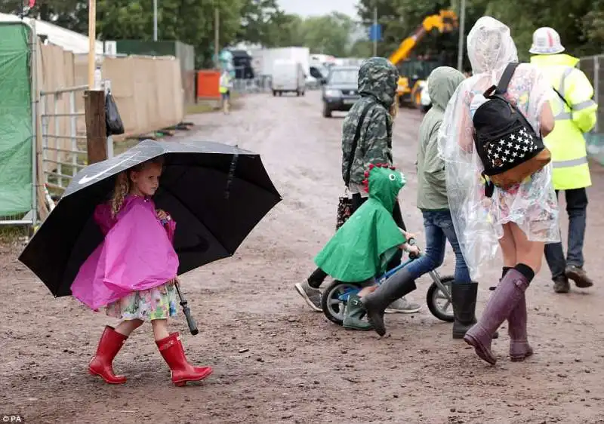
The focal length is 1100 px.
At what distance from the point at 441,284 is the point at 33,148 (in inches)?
195

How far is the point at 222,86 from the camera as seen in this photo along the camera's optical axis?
41656 mm

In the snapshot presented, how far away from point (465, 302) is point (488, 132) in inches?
52.5

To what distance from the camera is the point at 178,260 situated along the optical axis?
593 cm

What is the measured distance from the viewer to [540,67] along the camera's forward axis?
27.3ft

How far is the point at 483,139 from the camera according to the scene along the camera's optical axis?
6020mm

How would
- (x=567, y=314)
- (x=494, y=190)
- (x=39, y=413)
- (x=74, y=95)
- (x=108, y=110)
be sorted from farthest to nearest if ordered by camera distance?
(x=74, y=95), (x=108, y=110), (x=567, y=314), (x=494, y=190), (x=39, y=413)

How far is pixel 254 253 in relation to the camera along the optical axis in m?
10.6

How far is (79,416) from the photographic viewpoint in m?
5.20

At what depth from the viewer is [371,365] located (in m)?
6.27

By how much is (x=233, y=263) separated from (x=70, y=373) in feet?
13.2

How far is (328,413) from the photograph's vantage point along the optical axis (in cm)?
526

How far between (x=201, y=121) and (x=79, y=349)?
2889 cm

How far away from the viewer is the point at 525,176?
19.8 ft

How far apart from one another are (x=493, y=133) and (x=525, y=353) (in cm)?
132

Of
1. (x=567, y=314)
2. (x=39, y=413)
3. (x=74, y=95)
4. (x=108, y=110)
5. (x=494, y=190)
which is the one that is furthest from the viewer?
(x=74, y=95)

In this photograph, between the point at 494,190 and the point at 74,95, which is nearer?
the point at 494,190

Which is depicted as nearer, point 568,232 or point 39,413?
point 39,413

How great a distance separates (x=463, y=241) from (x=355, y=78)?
3169cm

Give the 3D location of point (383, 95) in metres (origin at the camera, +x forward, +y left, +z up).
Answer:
(7.35, -0.54, 0.78)

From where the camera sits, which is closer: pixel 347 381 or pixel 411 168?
pixel 347 381

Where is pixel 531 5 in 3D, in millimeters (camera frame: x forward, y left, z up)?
(26469, -5526, 4963)

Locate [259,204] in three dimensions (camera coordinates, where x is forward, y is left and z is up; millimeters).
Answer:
(6102, 236, 40)
